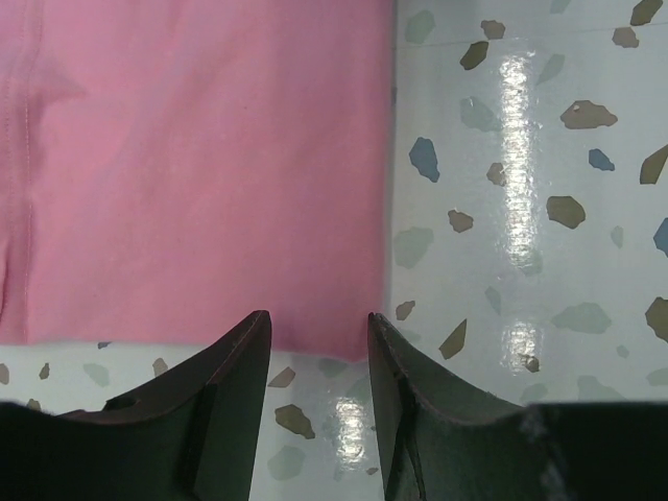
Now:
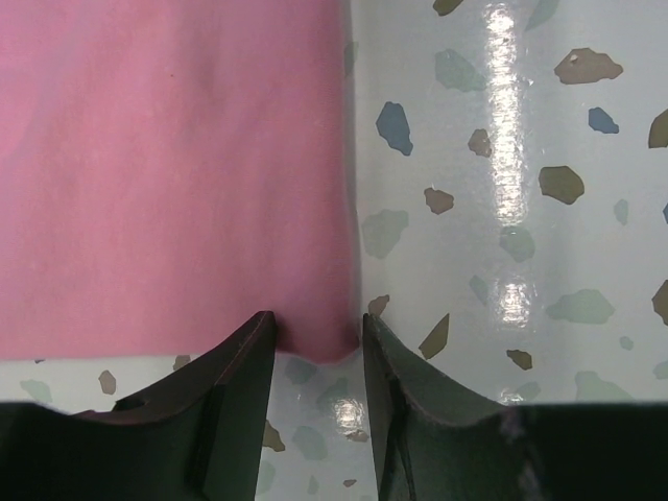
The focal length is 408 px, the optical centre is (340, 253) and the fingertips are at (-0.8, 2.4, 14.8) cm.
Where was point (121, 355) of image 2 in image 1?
[175, 343]
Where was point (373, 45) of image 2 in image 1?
[410, 91]
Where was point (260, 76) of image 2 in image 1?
[316, 112]
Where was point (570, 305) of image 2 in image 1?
[573, 316]
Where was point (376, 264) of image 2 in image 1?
[404, 273]
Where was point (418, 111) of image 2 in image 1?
[444, 145]
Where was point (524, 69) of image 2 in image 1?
[535, 115]
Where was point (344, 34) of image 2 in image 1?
[390, 82]
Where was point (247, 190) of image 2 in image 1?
[298, 205]
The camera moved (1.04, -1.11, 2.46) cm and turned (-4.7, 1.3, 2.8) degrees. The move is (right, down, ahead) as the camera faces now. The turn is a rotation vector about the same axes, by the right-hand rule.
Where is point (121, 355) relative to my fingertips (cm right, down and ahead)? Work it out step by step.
Match in image 1: (175, 343)
Lens distortion: small
With the camera's turn undone = (175, 343) rotated by (4.7, -1.3, -2.8) degrees = (171, 317)
Parallax in x = 171 - 121 = 50 px
Pixels from centre = 171 - 340 = -169 px
Depth = (focal length * move right - pixels from centre * move ahead) / parallax = (408 * 1.04 - (-169) * 2.46) / 50 = (424.32 - (-415.74)) / 50 = 840.06 / 50 = 16.8 cm
Right of the camera = (x - centre x) * depth / focal length = (121 - 340) * 16.8 / 408 = -9.0 cm
Down from the camera = (y - centre y) * depth / focal length = (355 - 253) * 16.8 / 408 = 4.2 cm
Offset = (right, down, depth) - fingertips = (-9.0, 4.2, 16.8) - (-0.8, 2.4, 14.8) = (-8.2, 1.8, 2.0) cm
Would the fingertips close on that exact spot? no
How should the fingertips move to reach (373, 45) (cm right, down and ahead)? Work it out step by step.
Match in image 1: (410, 91)
Lens distortion: small
With the camera's turn undone = (410, 91) rotated by (4.7, -1.3, -2.8) degrees = (394, 48)
Parallax in x = 394 - 373 = 21 px
Pixels from centre = 394 - 340 = 54 px
Depth = (focal length * move right - pixels from centre * move ahead) / parallax = (408 * 1.04 - 54 * 2.46) / 21 = (424.32 - 132.84) / 21 = 291.48 / 21 = 13.9 cm
Right of the camera = (x - centre x) * depth / focal length = (373 - 340) * 13.9 / 408 = 1.1 cm
Down from the camera = (y - centre y) * depth / focal length = (45 - 253) * 13.9 / 408 = -7.1 cm
Offset = (right, down, depth) - fingertips = (1.1, -7.1, 13.9) - (-0.8, 2.4, 14.8) = (1.9, -9.5, -0.9) cm
Would the fingertips close on that exact spot? no
